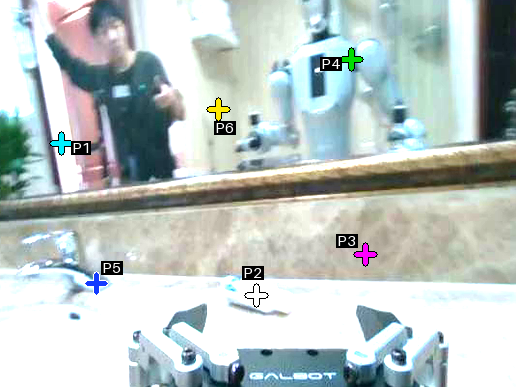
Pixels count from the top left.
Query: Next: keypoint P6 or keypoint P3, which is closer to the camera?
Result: keypoint P3
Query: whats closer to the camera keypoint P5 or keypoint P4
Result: keypoint P5
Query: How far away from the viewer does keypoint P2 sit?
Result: 54.4 centimeters
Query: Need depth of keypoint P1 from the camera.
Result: 185.1 centimeters
